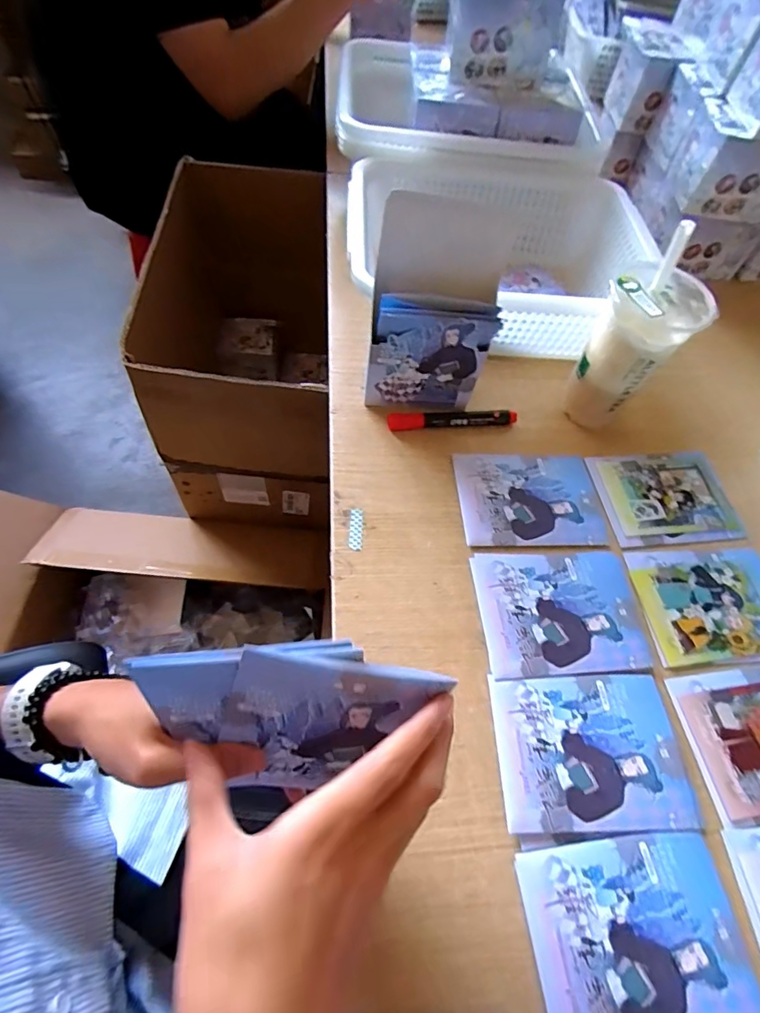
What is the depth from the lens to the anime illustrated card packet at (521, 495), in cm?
50.5
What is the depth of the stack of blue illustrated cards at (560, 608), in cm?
44.3
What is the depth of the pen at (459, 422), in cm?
54.8
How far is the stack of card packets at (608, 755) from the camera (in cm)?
38.4
